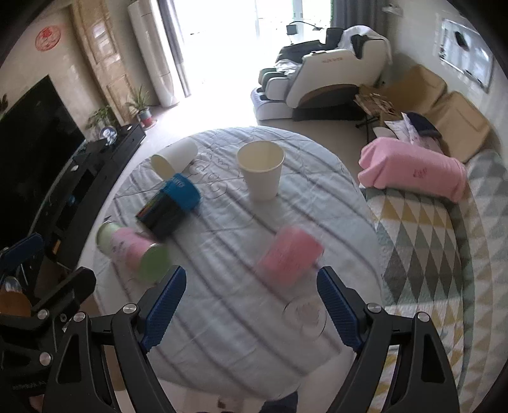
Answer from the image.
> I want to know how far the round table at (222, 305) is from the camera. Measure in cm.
The depth is 25.3 centimetres.
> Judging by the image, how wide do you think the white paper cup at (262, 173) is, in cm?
Around 6.6 centimetres across.
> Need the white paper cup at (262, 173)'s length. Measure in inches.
About 3.8 inches.
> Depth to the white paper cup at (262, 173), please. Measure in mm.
It's 270 millimetres away.
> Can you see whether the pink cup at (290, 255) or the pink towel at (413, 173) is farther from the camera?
My answer is the pink towel.
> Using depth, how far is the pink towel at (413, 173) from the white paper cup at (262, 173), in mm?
Roughly 771 millimetres in a straight line.
